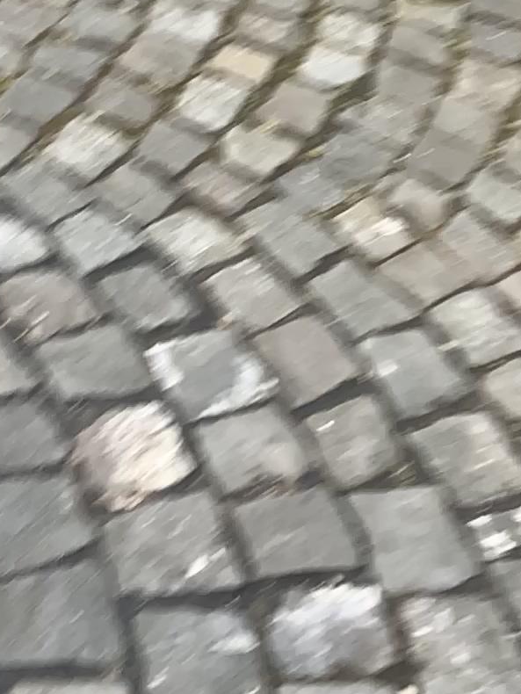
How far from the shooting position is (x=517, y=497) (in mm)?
1331

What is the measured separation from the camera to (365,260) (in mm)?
1536

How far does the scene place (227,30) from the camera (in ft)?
5.95

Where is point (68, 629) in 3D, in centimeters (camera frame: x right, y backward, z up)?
(-15, -113, -22)

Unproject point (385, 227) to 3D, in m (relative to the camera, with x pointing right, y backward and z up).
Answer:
(0.14, -1.58, 0.13)

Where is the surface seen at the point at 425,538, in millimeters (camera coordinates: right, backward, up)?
(144, -1265, -165)

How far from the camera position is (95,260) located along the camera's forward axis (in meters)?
1.47

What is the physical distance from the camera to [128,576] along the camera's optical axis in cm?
119

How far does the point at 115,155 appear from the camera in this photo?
1596mm

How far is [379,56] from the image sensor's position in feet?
6.00

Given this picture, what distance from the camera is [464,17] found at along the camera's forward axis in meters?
1.93

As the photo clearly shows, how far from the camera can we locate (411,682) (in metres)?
1.14
